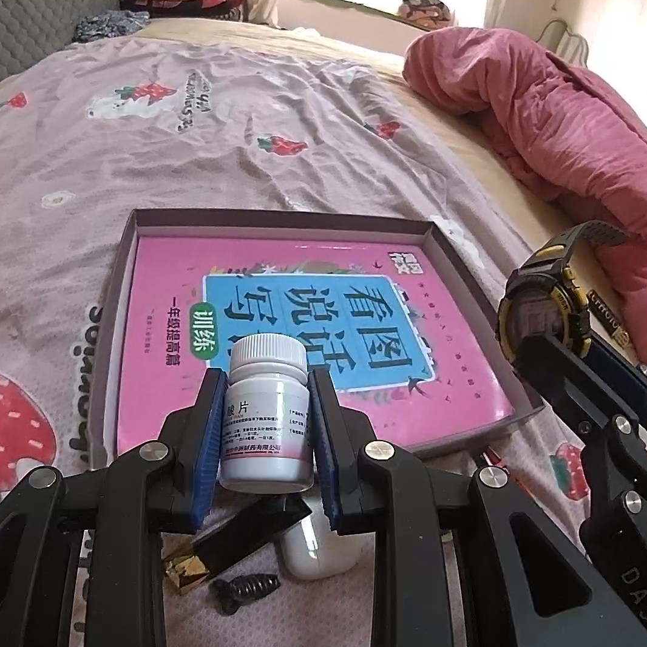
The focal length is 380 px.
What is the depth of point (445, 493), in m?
0.066
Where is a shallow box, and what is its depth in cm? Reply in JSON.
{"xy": [132, 255], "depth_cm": 29.6}
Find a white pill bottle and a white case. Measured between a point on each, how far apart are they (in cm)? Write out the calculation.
White pill bottle: at (266, 413), depth ≈ 9.8 cm
White case: at (320, 547), depth ≈ 16.4 cm
Gap across the image ≈ 11.0 cm
Depth gap = 16.4 - 9.8 = 6.6 cm
Straight-line distance = √(gap across the image² + depth gap²) = √(11.0² + 6.6²) = 12.8 cm
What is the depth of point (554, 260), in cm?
11.1
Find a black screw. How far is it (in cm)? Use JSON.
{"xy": [247, 589], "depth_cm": 14.4}
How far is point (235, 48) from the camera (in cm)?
84.7
